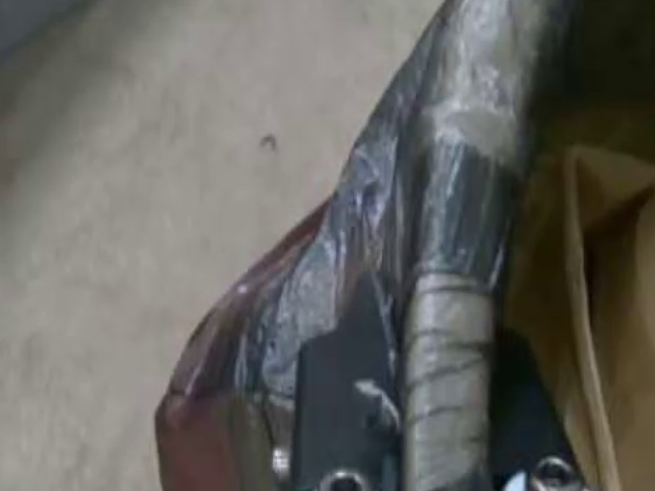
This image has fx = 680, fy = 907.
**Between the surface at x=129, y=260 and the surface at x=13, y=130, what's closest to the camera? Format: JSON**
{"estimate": "surface at x=129, y=260"}

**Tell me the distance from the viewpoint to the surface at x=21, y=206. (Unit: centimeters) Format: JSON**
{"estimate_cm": 65.4}

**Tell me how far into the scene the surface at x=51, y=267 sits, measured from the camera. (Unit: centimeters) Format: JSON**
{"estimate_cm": 61.0}

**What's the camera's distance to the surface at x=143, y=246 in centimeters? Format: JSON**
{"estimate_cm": 62.7}

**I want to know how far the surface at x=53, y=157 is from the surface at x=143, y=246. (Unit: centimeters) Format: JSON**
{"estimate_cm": 14.5}

